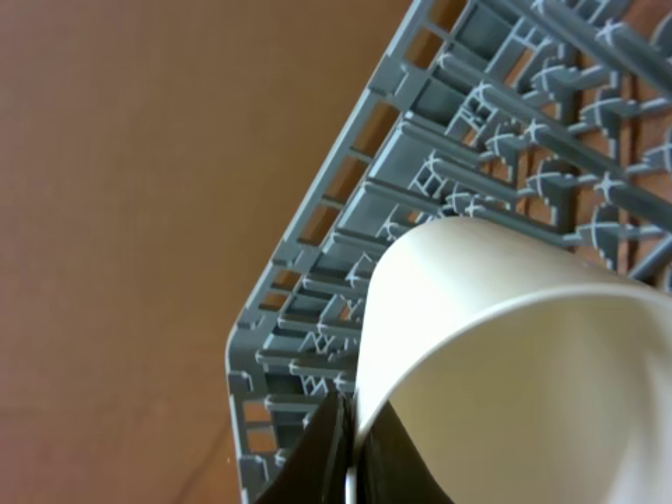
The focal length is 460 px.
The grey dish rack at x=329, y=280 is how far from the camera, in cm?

around 48.2 centimeters

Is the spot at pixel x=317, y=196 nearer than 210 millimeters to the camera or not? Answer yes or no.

no

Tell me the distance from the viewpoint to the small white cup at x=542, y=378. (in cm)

around 13.0 centimeters

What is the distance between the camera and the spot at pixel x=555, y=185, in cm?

around 28.9 centimeters

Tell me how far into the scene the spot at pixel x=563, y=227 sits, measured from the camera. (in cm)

around 28.8 centimeters

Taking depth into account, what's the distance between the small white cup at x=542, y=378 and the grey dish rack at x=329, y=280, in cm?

around 35.8 centimeters

